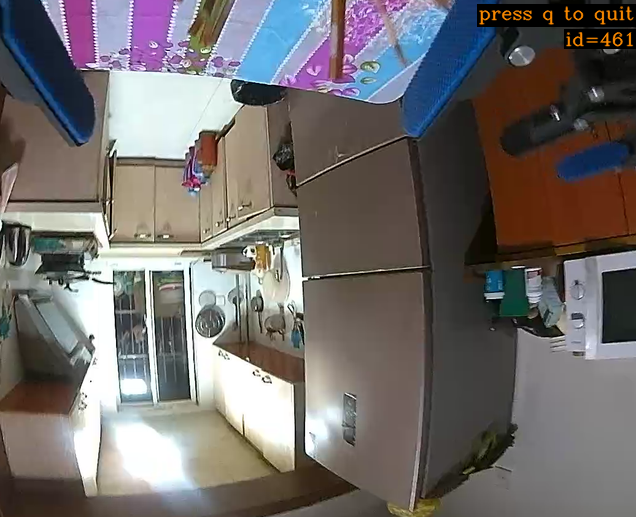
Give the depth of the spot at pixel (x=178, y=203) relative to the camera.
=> It's 2.94 m away.
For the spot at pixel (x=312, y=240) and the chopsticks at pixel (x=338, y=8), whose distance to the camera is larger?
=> It's the spot at pixel (x=312, y=240).
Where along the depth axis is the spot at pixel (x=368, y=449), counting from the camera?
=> 1.05 m, roughly.
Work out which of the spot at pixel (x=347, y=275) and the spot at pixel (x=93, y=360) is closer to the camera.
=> The spot at pixel (x=347, y=275) sits closer.
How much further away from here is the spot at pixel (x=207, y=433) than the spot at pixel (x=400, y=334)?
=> The spot at pixel (x=207, y=433) sits 1.80 m further back.
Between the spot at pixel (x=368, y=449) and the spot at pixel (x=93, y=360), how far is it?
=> 2.32 m or so.
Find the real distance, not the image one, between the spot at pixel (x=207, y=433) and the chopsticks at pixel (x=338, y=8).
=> It comes to 3.14 m.
